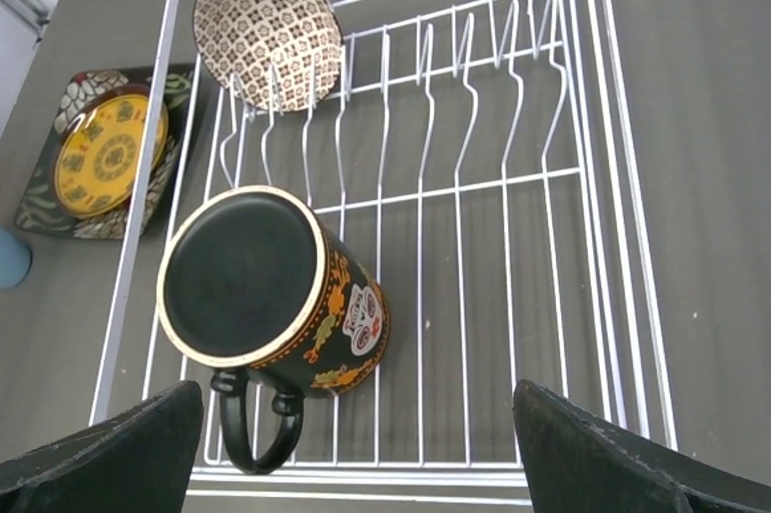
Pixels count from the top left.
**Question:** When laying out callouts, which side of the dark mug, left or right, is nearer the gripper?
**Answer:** Right.

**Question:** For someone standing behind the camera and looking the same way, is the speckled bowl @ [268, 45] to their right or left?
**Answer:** Left.

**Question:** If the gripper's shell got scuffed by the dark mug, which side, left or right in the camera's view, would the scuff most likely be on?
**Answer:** Left.

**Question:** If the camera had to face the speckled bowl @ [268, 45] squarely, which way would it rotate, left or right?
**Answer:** Left.

